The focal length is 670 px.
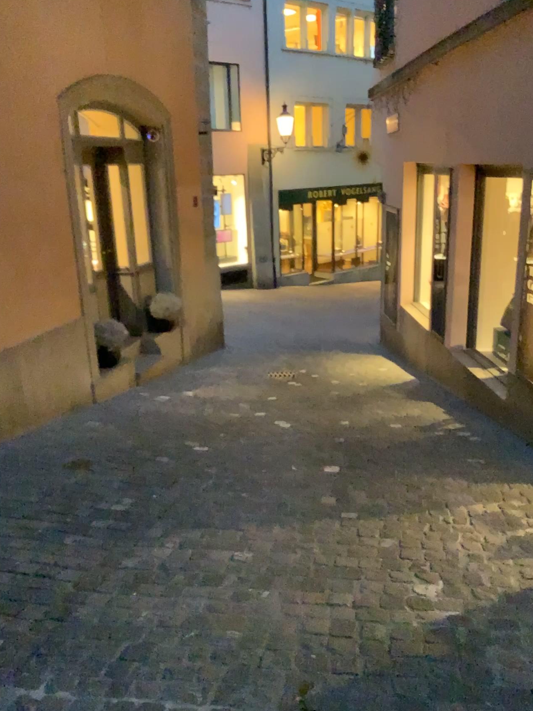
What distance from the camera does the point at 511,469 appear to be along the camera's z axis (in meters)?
4.10

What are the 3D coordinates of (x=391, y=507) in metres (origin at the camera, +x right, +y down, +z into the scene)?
(0.67, 0.81, 3.57)

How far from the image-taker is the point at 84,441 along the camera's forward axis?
4.92m

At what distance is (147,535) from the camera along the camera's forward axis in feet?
10.8

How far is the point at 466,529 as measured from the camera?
3.24 meters

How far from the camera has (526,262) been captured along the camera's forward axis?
15.1ft

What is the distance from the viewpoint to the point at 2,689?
2131mm

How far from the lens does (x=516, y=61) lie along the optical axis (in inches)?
177

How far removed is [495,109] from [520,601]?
363 cm

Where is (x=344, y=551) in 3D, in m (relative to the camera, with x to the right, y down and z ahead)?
(0.36, 0.90, 3.05)

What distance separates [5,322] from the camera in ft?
16.1

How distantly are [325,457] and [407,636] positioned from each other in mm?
2178

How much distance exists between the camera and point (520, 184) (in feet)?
15.0

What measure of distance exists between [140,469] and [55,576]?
1.43 meters

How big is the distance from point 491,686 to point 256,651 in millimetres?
762

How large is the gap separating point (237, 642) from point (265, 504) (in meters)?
1.36

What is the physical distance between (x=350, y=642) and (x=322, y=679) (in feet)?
0.78

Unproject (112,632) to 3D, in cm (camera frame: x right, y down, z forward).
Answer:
(-56, 101, 243)
